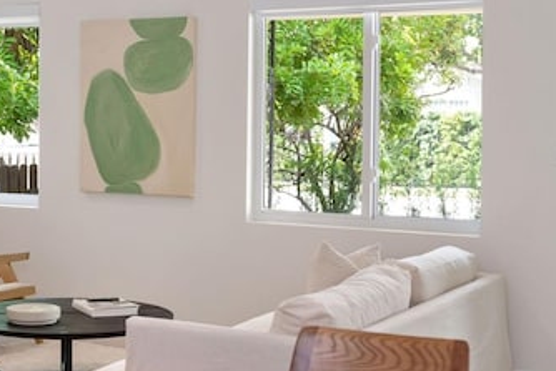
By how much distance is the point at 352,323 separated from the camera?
3800 mm

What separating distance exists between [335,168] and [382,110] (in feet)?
1.40

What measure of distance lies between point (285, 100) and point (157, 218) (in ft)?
3.48

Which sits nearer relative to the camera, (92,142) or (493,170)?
(493,170)

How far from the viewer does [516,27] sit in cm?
561

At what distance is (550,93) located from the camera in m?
5.54

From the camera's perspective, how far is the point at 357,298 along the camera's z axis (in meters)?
3.94

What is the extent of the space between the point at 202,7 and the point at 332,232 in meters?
1.54

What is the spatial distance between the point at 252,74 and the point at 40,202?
1.72 m

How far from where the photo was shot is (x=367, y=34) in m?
6.09

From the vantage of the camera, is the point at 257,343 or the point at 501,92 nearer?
the point at 257,343

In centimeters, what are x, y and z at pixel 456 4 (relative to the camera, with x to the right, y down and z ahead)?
(94, -96, 579)

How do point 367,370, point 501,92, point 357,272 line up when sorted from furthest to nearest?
point 501,92, point 357,272, point 367,370

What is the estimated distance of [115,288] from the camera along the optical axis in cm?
668

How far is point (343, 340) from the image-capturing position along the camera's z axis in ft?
7.79

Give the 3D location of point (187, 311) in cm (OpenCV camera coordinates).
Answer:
(-54, 75, 644)

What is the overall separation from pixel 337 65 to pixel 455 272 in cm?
163

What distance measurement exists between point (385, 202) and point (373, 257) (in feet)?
3.50

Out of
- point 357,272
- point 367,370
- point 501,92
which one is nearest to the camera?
point 367,370

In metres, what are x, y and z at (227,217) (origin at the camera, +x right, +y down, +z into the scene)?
(-0.30, 0.18, 6.32)

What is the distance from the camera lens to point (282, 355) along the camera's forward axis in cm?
363

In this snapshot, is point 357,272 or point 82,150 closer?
point 357,272

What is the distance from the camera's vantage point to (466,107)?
19.3 ft
